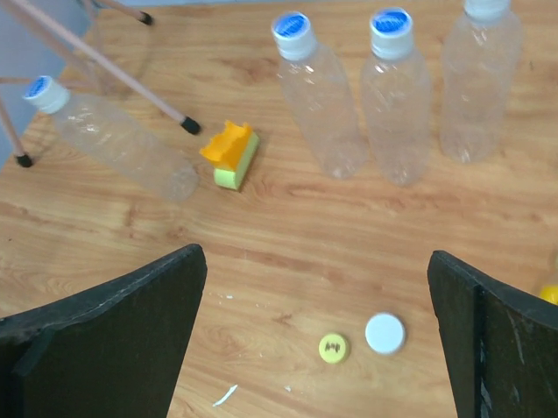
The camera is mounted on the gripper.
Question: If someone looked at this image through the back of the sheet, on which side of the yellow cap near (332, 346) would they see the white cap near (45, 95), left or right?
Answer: right

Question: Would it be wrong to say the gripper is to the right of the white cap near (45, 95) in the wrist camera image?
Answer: no

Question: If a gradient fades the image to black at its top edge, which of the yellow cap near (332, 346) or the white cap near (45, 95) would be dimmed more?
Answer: the white cap

